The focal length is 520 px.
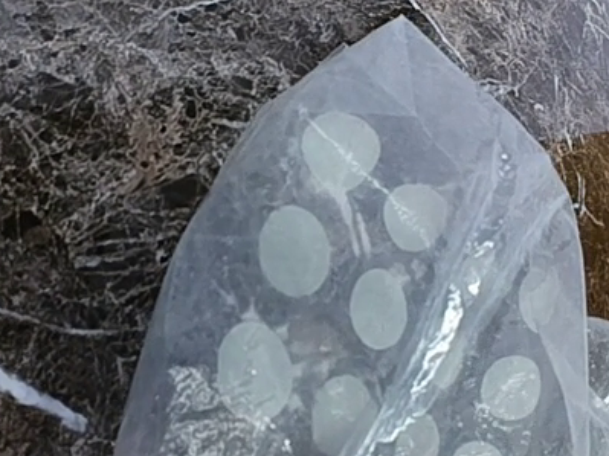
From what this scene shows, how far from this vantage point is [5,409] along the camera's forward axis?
0.106 metres

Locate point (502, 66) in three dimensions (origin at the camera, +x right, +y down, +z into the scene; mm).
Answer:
(118, -97, 288)

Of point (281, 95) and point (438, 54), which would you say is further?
point (438, 54)

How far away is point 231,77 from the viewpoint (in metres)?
0.163

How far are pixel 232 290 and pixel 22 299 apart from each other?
58mm

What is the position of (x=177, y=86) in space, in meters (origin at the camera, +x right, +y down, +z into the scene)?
(-0.038, -0.043, 0.150)

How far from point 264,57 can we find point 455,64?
122mm

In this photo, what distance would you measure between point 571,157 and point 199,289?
0.298 metres

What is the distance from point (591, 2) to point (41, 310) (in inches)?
22.79

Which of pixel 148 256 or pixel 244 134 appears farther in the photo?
pixel 244 134

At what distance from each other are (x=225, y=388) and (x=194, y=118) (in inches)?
3.09

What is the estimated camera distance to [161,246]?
0.140 m

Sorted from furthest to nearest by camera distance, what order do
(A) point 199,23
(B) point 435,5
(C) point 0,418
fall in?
(B) point 435,5, (A) point 199,23, (C) point 0,418

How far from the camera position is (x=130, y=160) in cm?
13.8

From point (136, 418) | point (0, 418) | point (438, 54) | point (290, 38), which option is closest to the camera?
point (0, 418)

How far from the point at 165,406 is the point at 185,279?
0.035 metres

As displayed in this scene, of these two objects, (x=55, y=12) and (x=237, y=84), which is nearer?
(x=55, y=12)

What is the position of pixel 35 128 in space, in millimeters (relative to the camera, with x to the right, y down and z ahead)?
(-69, -26, 122)

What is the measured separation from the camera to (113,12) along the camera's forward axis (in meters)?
0.140

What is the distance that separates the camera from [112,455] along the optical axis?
0.120 meters

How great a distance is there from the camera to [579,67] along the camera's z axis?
1.268 feet

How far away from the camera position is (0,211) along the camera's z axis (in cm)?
11.3

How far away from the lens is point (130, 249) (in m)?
0.134
